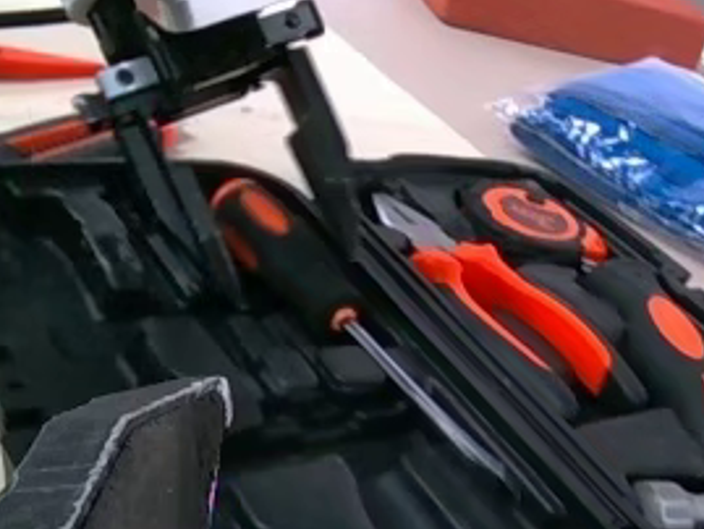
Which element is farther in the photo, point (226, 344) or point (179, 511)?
point (226, 344)

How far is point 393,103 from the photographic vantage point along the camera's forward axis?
61.6 centimetres

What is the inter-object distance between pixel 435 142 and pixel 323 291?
0.247 metres

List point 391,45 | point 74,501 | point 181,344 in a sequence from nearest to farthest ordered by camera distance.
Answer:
point 74,501, point 181,344, point 391,45

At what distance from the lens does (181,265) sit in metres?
0.355

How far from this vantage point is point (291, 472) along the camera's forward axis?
10.65 inches

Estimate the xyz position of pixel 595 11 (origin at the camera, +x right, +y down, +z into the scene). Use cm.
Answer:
(18.7, -19.2, 79.6)

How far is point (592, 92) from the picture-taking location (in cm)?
59.2

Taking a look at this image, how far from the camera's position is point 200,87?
34.7cm

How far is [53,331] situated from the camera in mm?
324

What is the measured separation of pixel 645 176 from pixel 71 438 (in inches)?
19.88

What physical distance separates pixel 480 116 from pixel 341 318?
1.059 feet

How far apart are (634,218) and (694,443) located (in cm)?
24.1

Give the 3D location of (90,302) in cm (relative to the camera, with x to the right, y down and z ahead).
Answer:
(-8.1, 1.2, 34.0)

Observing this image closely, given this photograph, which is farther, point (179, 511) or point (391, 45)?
point (391, 45)

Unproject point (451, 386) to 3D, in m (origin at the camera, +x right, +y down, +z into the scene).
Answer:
(0.032, 0.038, 0.327)

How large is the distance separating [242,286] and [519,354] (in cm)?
9.6

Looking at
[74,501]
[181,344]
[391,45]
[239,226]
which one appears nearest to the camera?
[74,501]

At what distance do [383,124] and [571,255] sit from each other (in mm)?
182

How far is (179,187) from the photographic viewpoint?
354 millimetres

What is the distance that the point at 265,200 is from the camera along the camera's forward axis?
388 mm

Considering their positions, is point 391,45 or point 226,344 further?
point 391,45

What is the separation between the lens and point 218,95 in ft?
1.166
